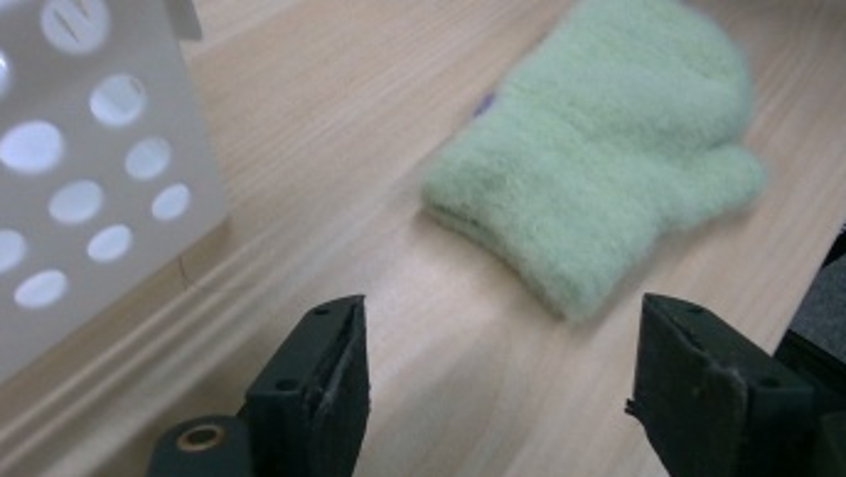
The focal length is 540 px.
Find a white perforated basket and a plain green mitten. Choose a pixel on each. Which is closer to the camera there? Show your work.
White perforated basket: pixel (52, 183), depth ≈ 8.9 cm
Plain green mitten: pixel (593, 183), depth ≈ 14.9 cm
Comparison: 8.9 < 14.9
Closer: white perforated basket
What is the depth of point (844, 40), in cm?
22.4
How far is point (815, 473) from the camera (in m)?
0.064
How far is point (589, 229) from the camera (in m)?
0.143
